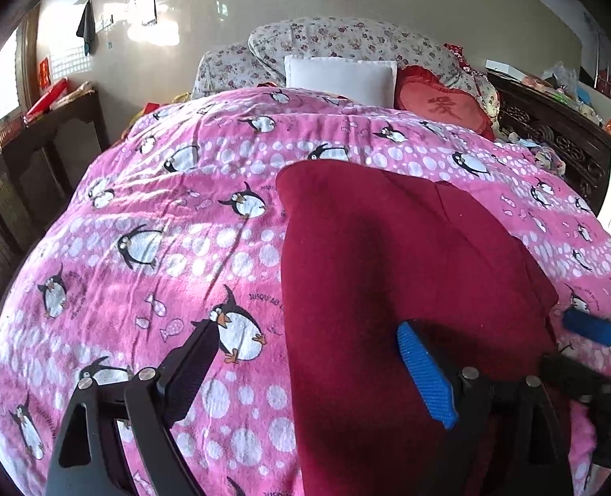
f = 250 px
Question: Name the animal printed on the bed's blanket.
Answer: penguin

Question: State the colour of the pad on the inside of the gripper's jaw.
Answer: blue

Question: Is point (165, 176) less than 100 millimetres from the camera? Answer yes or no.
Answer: No

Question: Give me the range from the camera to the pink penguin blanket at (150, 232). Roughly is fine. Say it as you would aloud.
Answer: Two hundred six millimetres

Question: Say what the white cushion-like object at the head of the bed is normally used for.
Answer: resting the head on

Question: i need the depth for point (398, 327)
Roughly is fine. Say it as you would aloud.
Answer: One hundred eight millimetres

